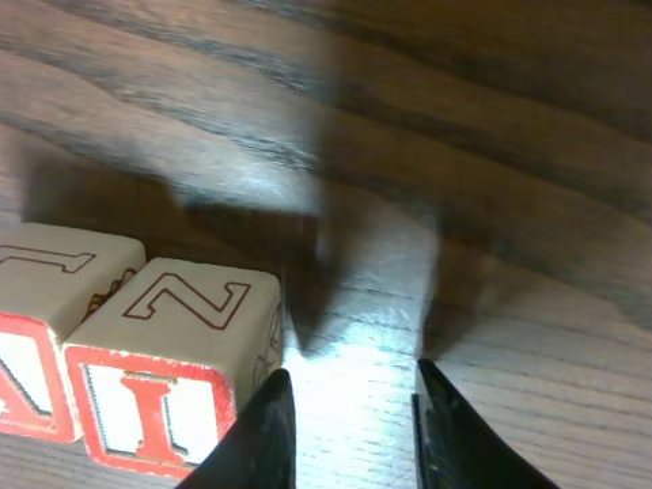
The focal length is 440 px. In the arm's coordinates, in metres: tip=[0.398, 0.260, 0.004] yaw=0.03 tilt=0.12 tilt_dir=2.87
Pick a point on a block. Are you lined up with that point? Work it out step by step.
Block: at (3, 303)
Where the gripper would land: (346, 371)
Gap right in the image ≈ -0.054 m
Gap up in the image ≈ 0.032 m
Image right, in the arm's axes = (cos(yaw), sin(yaw)) = (cos(0.03), sin(0.03)) = (1.000, 0.030)
Image up, in the arm's axes = (-sin(yaw), cos(yaw)) = (-0.030, 1.000)
Move = gap right × image right + gap up × image up = -0.054 × (1.000, 0.030) + 0.032 × (-0.030, 1.000) = (-0.055, 0.030) m
New position = tip + move = (0.398, 0.260) + (-0.055, 0.030) = (0.343, 0.290) m
Length of the move = √((-0.055)² + 0.030²) = 0.063 m
Lined up (within 0.02 m)? 0.063 ≥ 0.02, so no
